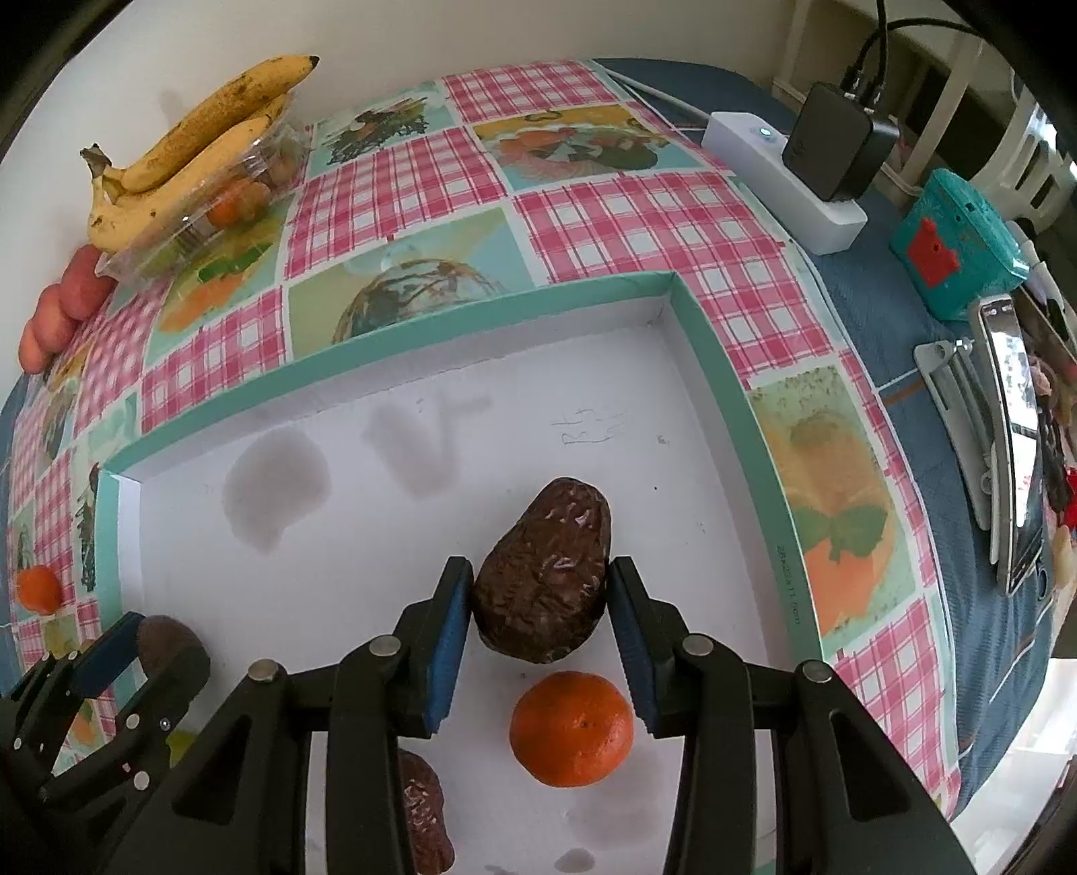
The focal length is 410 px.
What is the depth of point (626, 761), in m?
0.112
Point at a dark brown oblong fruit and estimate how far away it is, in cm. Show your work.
Pixel: (540, 587)
Endpoints: (494, 547), (605, 593)
Span in the image = √((605 - 494)² + (593 - 547)²) = 120 px
Real span ≈ 3.3 cm
Depth = focal length · real span / span in the image = 410 · 3.3 / 120 = 11.3 cm
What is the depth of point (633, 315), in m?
0.148
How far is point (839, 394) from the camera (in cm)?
14.7
